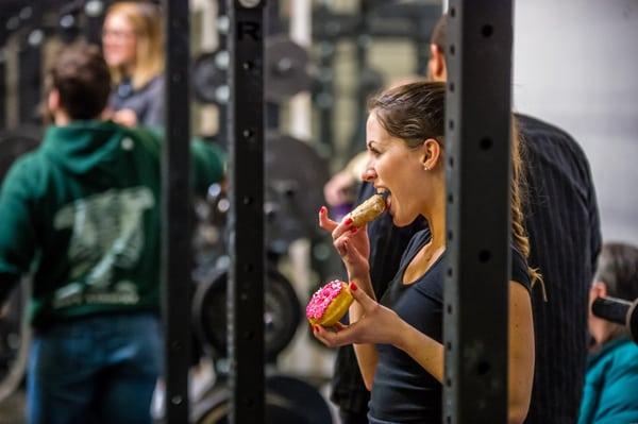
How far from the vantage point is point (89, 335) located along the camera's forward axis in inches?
221

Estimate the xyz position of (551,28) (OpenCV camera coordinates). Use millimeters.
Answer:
(411, -325, 2903)

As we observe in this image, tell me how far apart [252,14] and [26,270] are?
2293 millimetres

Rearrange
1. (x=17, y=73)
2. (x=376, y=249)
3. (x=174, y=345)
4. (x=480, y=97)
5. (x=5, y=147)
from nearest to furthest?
(x=480, y=97) → (x=376, y=249) → (x=174, y=345) → (x=5, y=147) → (x=17, y=73)

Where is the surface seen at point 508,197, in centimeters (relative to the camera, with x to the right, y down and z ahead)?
(26, -2, 225)

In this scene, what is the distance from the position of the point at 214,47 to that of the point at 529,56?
5.60 meters

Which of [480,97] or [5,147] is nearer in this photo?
[480,97]

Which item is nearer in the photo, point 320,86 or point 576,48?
point 576,48

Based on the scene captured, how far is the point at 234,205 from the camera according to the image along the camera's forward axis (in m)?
3.50

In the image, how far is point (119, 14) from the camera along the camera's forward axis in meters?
7.08

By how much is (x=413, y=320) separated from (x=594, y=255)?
2.29 feet

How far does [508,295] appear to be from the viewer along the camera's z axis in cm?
227

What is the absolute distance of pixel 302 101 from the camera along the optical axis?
9.51m

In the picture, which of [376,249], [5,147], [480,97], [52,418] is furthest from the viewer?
[5,147]

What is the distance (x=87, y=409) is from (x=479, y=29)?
375 centimetres

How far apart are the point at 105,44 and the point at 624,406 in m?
4.71

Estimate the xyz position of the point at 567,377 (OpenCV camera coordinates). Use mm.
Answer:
(438, 292, 2896)

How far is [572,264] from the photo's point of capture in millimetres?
2850

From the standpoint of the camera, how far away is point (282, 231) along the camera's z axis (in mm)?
6093

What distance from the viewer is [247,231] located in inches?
138

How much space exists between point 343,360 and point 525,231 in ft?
1.97

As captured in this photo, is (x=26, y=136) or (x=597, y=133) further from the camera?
(x=26, y=136)

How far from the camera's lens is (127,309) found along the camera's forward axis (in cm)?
567
